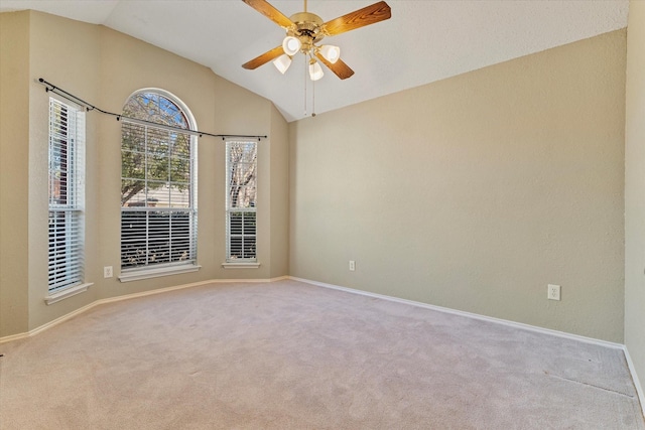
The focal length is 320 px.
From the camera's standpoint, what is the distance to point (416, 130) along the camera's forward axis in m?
3.61

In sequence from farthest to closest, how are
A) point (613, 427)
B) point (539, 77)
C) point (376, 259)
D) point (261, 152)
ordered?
1. point (261, 152)
2. point (376, 259)
3. point (539, 77)
4. point (613, 427)

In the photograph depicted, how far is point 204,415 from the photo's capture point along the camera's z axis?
1666 mm

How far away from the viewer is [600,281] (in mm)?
2564

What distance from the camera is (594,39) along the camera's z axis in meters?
2.57

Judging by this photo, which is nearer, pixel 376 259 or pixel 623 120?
pixel 623 120

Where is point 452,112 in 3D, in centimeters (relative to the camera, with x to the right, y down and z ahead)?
(134, -106, 334)

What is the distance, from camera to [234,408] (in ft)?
5.68

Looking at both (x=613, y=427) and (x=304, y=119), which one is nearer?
(x=613, y=427)

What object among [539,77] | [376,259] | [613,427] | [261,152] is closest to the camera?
[613,427]

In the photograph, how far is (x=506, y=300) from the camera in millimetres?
3002

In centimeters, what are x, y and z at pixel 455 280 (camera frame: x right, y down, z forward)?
(136, 67, 333)

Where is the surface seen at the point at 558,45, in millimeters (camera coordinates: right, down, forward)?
(1979, -1418, 2705)

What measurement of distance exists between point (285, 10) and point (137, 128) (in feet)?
7.53

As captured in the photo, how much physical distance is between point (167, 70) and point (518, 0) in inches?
155

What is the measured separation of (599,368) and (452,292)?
4.29 ft

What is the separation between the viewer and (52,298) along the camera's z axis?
9.64 ft

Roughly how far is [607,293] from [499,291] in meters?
0.77

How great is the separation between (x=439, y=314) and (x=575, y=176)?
5.65ft

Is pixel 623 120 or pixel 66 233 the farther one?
pixel 66 233

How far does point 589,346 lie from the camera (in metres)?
2.51

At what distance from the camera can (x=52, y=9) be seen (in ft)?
9.59

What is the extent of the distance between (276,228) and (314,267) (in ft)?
2.70
